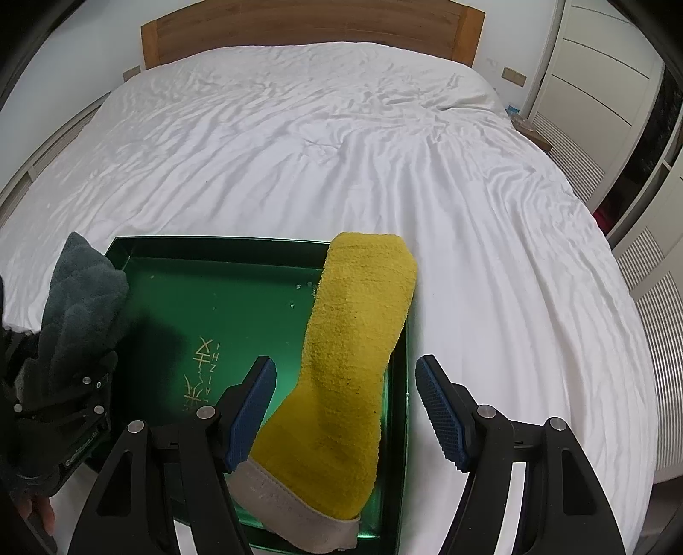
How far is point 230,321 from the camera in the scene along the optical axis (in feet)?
0.72

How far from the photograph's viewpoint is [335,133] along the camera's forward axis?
404 mm

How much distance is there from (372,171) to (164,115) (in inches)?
25.49

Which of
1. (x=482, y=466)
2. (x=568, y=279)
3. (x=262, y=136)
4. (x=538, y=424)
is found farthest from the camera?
(x=262, y=136)

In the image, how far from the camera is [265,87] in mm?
595

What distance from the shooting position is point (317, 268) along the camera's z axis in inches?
9.87

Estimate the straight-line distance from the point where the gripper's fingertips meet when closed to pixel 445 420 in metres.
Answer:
0.06

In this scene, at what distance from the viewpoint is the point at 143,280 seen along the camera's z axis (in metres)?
0.23

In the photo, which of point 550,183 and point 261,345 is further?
point 550,183

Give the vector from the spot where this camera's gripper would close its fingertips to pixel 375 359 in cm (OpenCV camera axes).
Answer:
(1.7, 0.1, 1.9)

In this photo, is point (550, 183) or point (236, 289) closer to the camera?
point (236, 289)

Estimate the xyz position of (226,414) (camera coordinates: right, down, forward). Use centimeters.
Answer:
(-3.8, 3.9, 7.4)

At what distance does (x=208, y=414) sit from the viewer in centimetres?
7.2

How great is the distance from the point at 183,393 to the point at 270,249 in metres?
0.15

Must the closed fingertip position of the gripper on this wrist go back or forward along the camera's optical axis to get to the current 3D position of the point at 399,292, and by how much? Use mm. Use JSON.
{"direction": "forward", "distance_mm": 45}

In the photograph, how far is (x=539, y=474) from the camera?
51mm

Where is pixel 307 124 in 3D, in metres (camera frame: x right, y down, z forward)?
(-0.066, -0.313, 0.425)

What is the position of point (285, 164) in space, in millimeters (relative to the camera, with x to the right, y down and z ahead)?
(-80, -178, 336)

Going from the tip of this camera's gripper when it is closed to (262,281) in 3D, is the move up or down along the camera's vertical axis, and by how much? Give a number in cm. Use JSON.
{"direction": "up", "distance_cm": 4.7}

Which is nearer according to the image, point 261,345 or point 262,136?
point 261,345

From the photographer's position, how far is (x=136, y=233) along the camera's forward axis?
0.25 m

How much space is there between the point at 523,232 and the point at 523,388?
223mm

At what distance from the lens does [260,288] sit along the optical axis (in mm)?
238

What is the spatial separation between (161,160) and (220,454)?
49.5 cm

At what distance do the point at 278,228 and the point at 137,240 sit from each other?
0.17m

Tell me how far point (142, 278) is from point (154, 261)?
23 millimetres

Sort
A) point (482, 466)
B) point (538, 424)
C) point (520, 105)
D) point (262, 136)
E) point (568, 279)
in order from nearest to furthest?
point (482, 466) → point (538, 424) → point (568, 279) → point (262, 136) → point (520, 105)
